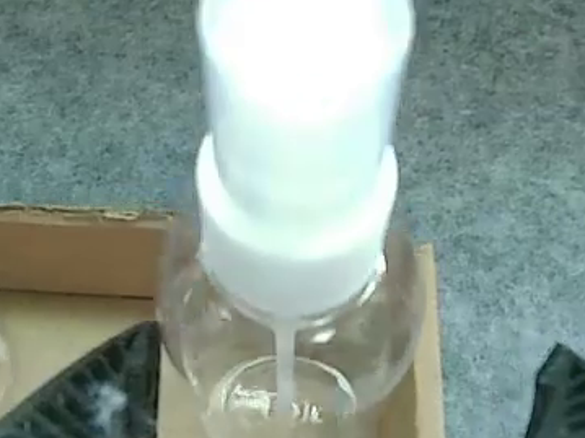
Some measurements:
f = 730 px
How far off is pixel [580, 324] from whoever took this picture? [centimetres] 19.7 centimetres.
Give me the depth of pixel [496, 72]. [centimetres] 23.4 centimetres.
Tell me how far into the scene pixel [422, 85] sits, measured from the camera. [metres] 0.232 metres.
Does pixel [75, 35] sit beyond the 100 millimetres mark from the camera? Yes.
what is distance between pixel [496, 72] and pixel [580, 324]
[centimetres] 8.2 centimetres.
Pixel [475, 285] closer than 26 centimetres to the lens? Yes.
